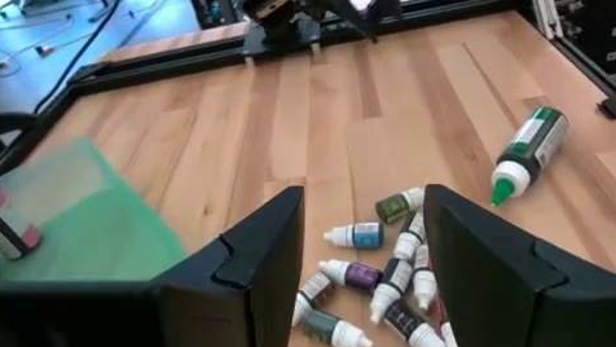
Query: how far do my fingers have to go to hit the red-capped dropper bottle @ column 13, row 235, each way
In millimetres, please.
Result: 315 mm left, 173 mm down, 244 mm forward.
